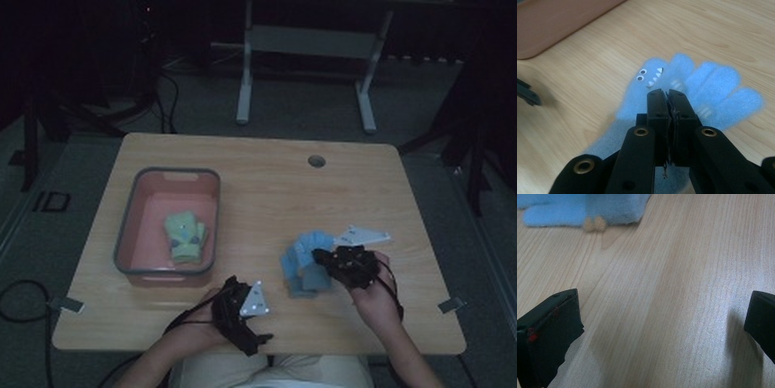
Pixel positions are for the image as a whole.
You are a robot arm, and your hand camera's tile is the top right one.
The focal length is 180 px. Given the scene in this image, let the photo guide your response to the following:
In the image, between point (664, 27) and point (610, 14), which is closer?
point (664, 27)

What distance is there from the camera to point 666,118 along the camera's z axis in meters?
0.08

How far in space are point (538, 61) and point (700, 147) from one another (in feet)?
0.86

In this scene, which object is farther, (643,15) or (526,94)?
(643,15)

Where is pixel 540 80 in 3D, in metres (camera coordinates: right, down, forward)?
(-0.139, -0.022, 0.230)

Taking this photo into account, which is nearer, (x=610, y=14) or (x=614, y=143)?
(x=614, y=143)

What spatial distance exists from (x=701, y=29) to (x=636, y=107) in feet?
0.58

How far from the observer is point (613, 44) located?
264 millimetres

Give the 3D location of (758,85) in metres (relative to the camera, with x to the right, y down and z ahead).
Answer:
(0.144, -0.015, 0.222)

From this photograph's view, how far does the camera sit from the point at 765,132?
189 millimetres

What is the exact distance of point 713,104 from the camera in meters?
0.20

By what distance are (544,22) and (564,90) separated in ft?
0.32

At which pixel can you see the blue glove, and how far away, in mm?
(715, 93), 202 mm

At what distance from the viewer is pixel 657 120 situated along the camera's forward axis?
3.11 inches

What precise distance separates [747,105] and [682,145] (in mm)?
164

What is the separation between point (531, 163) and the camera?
0.574 feet

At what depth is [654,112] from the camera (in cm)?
8.4

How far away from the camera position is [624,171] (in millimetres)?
52
